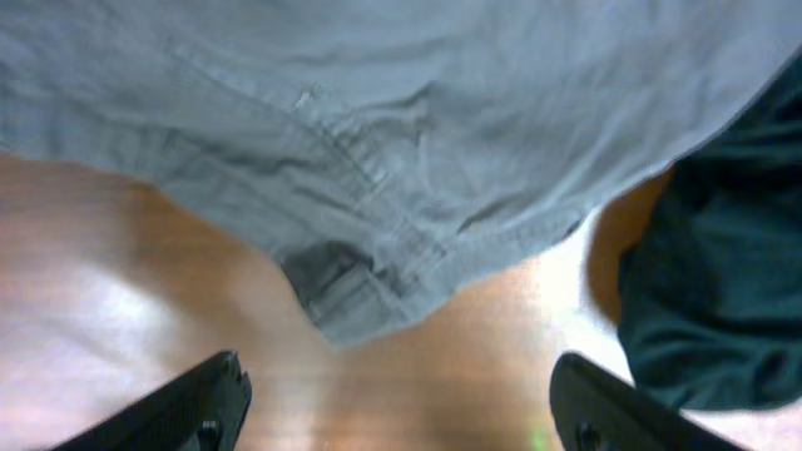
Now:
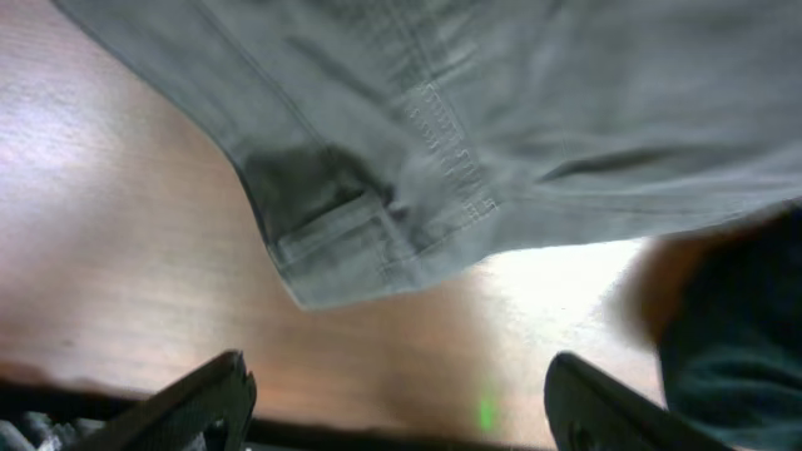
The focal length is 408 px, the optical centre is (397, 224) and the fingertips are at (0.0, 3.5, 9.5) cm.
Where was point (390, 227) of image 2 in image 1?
[376, 283]
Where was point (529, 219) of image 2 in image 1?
[467, 258]
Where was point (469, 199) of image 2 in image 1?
[422, 254]
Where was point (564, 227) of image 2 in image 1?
[487, 258]
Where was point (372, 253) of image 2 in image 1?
[369, 303]
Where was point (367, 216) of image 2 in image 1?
[360, 279]
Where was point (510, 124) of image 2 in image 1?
[426, 204]
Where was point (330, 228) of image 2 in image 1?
[338, 291]
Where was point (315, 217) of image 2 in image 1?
[328, 285]
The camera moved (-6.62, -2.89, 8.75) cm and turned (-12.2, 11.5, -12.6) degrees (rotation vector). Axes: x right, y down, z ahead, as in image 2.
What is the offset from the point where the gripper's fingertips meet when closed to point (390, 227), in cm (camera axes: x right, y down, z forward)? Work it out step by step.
Same point in image 1: (376, 283)
Lens distortion: small
Corrected for the turn = (376, 283) rotated by (12.2, -11.5, 12.6) degrees = (289, 181)
Disparity in x = 289 - 390 = -101 px
Pixels from centre = 289 - 397 = -108 px
Depth = (focal length × move right - pixels from centre × move ahead) / disparity = (408 × (-6.62) - (-108) × 8.75) / (-101) = (-2700.96 - (-945)) / (-101) = -1755.96 / (-101) = 17.4 cm
Right of the camera = (x - centre x) × depth / focal length = (390 - 397) × 17.4 / 408 = -0.3 cm
Down from the camera = (y - centre y) × depth / focal length = (227 - 224) × 17.4 / 408 = 0.1 cm
From the fingertips = (right, down, depth) - fingertips = (-0.3, 0.1, 17.4) - (0.0, 3.5, 9.5) = (-0.3, -3.4, 7.9) cm
Would closing now pinch that exact spot? no
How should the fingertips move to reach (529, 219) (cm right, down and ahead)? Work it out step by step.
Same point in image 1: (467, 258)
Lens distortion: small
Corrected for the turn = (467, 258) rotated by (12.2, -11.5, 12.6) degrees = (385, 177)
Disparity in x = 385 - 529 = -144 px
Pixels from centre = 385 - 397 = -12 px
Depth = (focal length × move right - pixels from centre × move ahead) / disparity = (408 × (-6.62) - (-12) × 8.75) / (-144) = (-2700.96 - (-105)) / (-144) = -2595.96 / (-144) = 18.0 cm
Right of the camera = (x - centre x) × depth / focal length = (529 - 397) × 18.0 / 408 = 5.8 cm
Down from the camera = (y - centre y) × depth / focal length = (219 - 224) × 18.0 / 408 = -0.2 cm
From the fingertips = (right, down, depth) - fingertips = (5.8, -0.2, 18.0) - (0.0, 3.5, 9.5) = (5.8, -3.7, 8.5) cm
Would closing now pinch that exact spot? no
